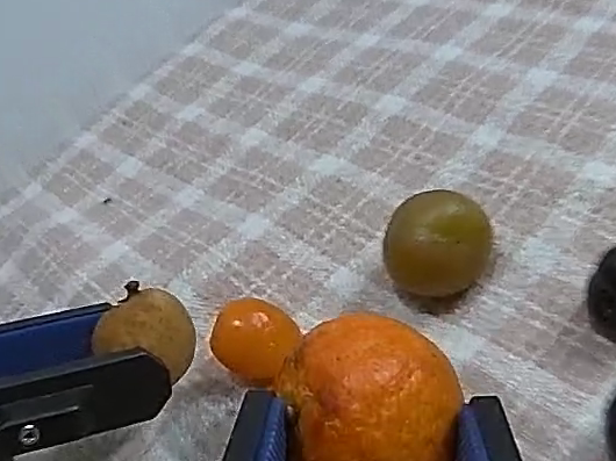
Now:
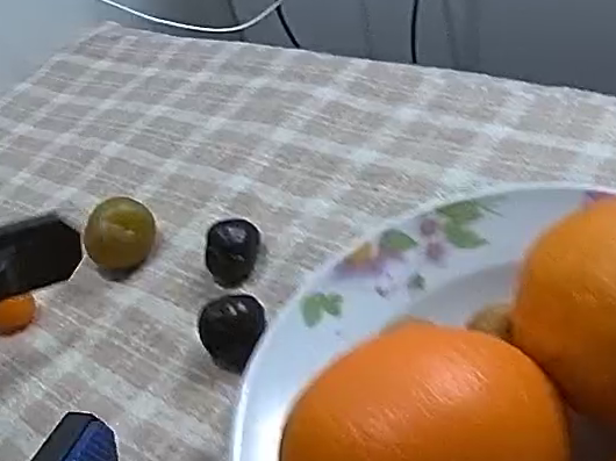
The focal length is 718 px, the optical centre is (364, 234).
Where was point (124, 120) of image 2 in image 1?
[400, 63]
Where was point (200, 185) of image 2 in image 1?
[543, 171]
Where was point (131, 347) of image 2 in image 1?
hidden
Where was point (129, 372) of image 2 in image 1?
out of view
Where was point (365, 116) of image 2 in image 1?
out of view
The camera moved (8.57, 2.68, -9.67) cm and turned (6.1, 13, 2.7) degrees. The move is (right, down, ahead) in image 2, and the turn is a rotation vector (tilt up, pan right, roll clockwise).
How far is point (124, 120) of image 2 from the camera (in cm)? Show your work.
Same point in image 1: (400, 63)
Lens distortion: too large to triangulate
Estimated depth ≈ 41.2 cm
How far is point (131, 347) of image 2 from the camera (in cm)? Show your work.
Same point in image 1: hidden, so can't triangulate
Estimated depth ≈ 27.8 cm
